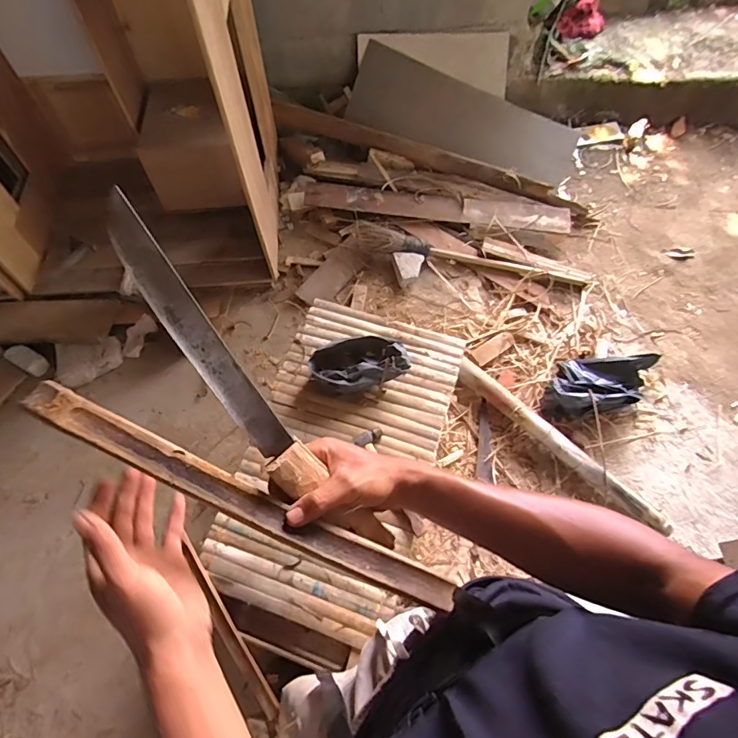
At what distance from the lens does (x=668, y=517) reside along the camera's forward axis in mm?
1440

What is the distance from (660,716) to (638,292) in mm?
1892

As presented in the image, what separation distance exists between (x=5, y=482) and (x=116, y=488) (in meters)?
1.431

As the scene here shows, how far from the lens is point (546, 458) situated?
1.491m

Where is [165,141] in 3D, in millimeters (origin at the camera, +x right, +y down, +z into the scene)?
(-741, -826, 1709)

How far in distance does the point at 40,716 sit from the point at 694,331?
2.349 metres

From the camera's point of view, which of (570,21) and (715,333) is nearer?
(715,333)

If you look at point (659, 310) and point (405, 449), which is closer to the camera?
point (405, 449)

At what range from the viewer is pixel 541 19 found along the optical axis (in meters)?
1.892

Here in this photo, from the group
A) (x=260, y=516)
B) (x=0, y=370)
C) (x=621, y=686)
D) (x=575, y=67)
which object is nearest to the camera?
(x=621, y=686)

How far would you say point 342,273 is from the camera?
1785 mm

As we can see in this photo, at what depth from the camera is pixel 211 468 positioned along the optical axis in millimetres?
414

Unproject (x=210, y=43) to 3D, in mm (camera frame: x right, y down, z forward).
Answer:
(-368, -756, 1092)

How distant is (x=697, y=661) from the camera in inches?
10.00

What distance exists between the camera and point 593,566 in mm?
402

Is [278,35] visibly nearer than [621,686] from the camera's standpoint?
No

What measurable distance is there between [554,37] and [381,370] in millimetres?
1950

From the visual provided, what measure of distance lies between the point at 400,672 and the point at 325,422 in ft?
2.150

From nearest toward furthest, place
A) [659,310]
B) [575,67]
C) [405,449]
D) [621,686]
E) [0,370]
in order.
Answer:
[621,686]
[405,449]
[0,370]
[659,310]
[575,67]

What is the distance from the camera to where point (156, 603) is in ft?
1.140

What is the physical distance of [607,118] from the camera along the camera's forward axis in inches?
82.43

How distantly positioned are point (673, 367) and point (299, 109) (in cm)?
180.3

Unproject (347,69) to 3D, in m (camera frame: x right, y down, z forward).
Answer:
(-0.087, -1.238, 1.948)
